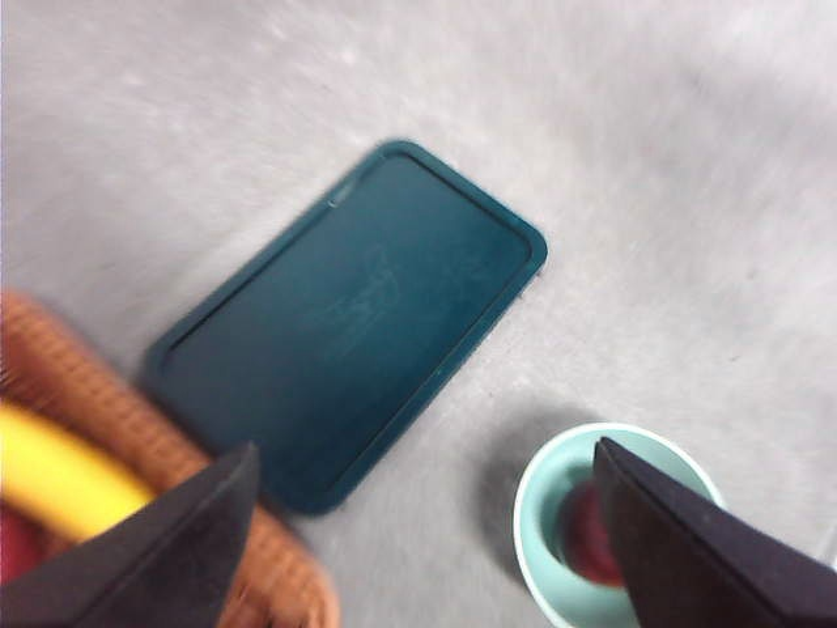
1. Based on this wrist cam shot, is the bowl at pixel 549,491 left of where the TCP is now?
No
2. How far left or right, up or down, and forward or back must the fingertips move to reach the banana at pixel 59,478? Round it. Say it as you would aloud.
Twenty centimetres to the left, twelve centimetres down, sixteen centimetres forward
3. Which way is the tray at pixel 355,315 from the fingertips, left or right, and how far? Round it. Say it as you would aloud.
Five centimetres to the left
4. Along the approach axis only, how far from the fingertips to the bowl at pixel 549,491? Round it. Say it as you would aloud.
Twenty-one centimetres
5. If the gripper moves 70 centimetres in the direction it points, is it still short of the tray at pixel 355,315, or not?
No
